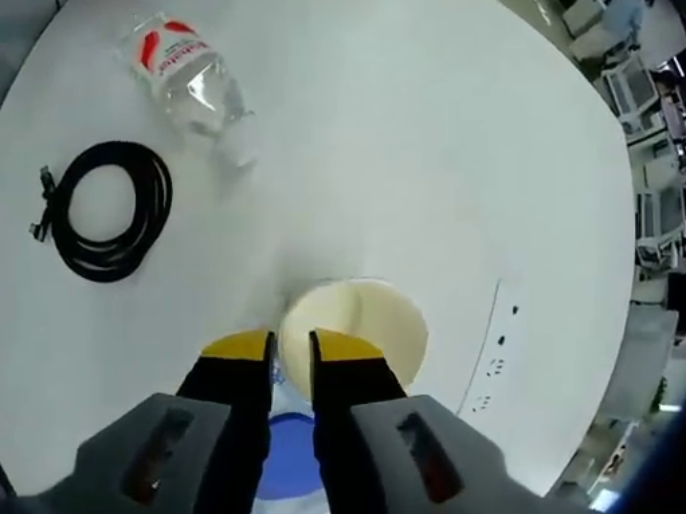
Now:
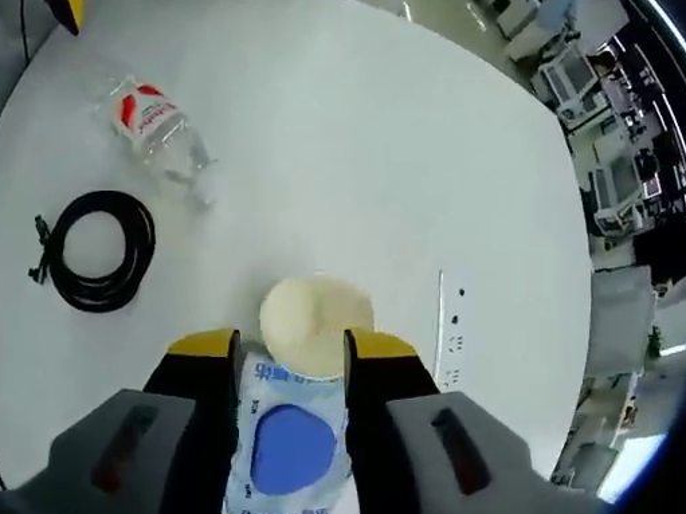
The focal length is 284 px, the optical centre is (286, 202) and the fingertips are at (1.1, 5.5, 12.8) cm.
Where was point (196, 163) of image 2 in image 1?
[229, 113]
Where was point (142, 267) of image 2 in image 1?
[154, 232]
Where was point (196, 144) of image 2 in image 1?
[232, 91]
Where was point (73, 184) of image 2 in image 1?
[86, 133]
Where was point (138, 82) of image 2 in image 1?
[168, 18]
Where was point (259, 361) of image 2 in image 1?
[276, 364]
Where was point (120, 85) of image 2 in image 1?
[145, 21]
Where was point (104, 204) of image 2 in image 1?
[116, 156]
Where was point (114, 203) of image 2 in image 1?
[127, 155]
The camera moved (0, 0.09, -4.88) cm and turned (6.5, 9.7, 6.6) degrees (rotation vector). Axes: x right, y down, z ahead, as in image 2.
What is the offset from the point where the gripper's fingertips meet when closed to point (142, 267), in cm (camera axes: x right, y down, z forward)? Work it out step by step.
Same point in image 1: (154, 232)
Lens distortion: too large to triangulate
Depth by eye ≈ 20.7 cm
Right of the camera ≈ -11.7 cm
Down from the camera ≈ 5.3 cm
From the fingertips = (right, down, depth) - fingertips = (-11.7, 5.3, 20.7) - (1.1, 5.5, 12.8) = (-12.8, -0.2, 7.9) cm
If I closed now, would that point be between the fingertips? no
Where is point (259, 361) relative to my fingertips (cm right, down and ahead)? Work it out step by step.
Same point in image 1: (276, 364)
Lens distortion: large, but it has little effect on this depth
With the camera's turn undone = (276, 364) rotated by (-6.5, -9.7, -6.6) degrees = (247, 416)
Shift in y = 416 - 361 = 55 px
Pixels from centre = 416 - 202 = 214 px
Depth = (focal length * move down - pixels from centre * move ahead) / shift = (284 * 0.09 - 214 * (-4.88)) / 55 = (25.56 - (-1044.32)) / 55 = 1069.88 / 55 = 19.5 cm
Right of the camera ≈ -2.0 cm
Down from the camera ≈ 12.4 cm
From the fingertips = (right, down, depth) - fingertips = (-2.0, 12.4, 19.5) - (1.1, 5.5, 12.8) = (-3.1, 6.9, 6.7) cm
If I closed now, would that point be between the fingertips? no
